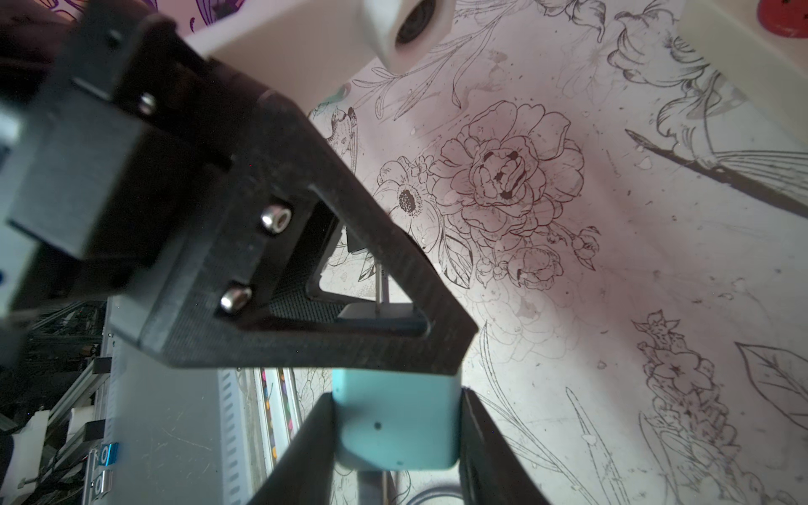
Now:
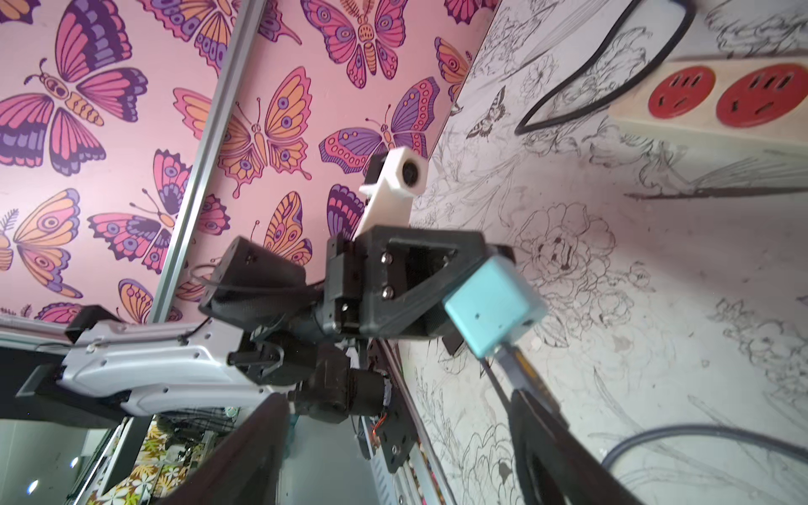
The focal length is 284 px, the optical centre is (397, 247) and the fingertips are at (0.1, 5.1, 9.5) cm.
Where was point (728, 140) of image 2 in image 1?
[803, 114]
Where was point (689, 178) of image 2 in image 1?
[717, 145]
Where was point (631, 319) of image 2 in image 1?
[551, 288]
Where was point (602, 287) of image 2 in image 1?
[537, 239]
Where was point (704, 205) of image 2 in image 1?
[712, 190]
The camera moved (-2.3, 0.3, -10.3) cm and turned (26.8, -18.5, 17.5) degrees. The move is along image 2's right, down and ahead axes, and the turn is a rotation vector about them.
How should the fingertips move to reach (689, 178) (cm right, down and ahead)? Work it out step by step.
Match in image 1: (717, 145)
Lens distortion: small
With the camera's turn undone = (717, 145) rotated by (-26.8, 18.5, -17.5) degrees = (890, 127)
Shift in x = 890 − 689 = 201 px
Pixels from centre = 890 − 397 = 493 px
Depth = (focal length × move right − pixels from centre × move ahead) ÷ shift = (284 × (-2.3) − 493 × (-10.3)) ÷ 201 = (-653.2 − (-5077.9)) ÷ 201 = 4424.7 ÷ 201 = 22.0 cm
Right of the camera ≈ 22.7 cm
Down from the camera ≈ -5.0 cm
From the fingertips = (right, down, depth) − fingertips = (22.7, -5.0, 22.0) − (0.1, 5.1, 9.5) = (22.6, -10.1, 12.5) cm
If I closed now, would that point be between the fingertips? no
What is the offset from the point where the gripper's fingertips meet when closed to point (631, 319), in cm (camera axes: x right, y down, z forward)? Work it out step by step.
Match in image 1: (551, 288)
Lens distortion: small
With the camera's turn undone = (551, 288) rotated by (-26.8, 18.5, -17.5) degrees = (787, 386)
Shift in x = 787 − 631 = 156 px
Pixels from centre = 787 − 397 = 390 px
Depth = (focal length × move right − pixels from centre × move ahead) ÷ shift = (284 × (-2.3) − 390 × (-10.3)) ÷ 156 = (-653.2 − (-4017)) ÷ 156 = 3363.8 ÷ 156 = 21.6 cm
Right of the camera ≈ 17.9 cm
Down from the camera ≈ 5.1 cm
From the fingertips = (right, down, depth) − fingertips = (17.9, 5.1, 21.6) − (0.1, 5.1, 9.5) = (17.8, 0.0, 12.1) cm
If I closed now, would that point be between the fingertips? no
